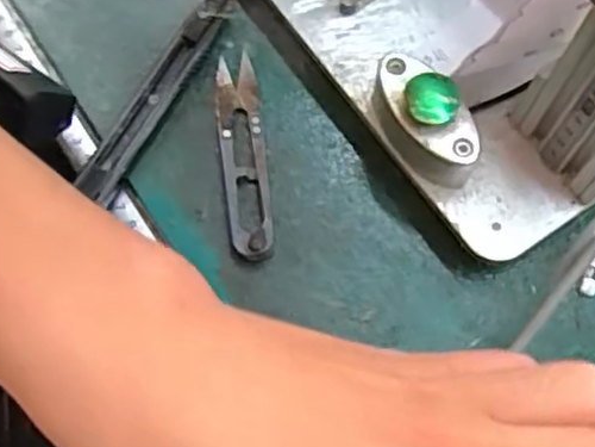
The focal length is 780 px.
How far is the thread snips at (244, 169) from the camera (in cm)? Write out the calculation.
Opposite edges: (224, 58), (248, 263)
Physical size: about 9.4 cm
Size in pixels = sqrt((248 - 224)^2 + (263 - 58)^2) = 206 px
Depth = focal length * physical size / size in pixels = 780 * 9.4 / 206 = 35.6 cm
